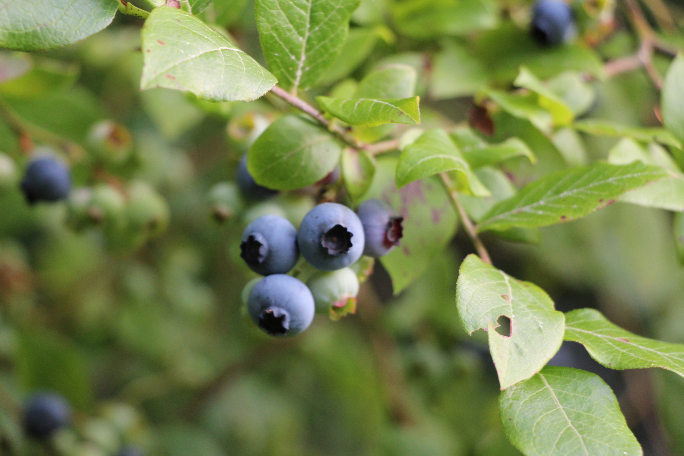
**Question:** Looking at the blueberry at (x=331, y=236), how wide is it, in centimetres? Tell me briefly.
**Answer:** Probably around 1.4 cm.

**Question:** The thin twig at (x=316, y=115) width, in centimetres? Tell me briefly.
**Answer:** Close to 0.2 cm.

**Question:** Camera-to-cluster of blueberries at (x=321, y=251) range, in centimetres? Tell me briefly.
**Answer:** About 14.1 cm.

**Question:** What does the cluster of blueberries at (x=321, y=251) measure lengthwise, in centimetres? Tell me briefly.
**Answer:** About 3.6 cm, I think.

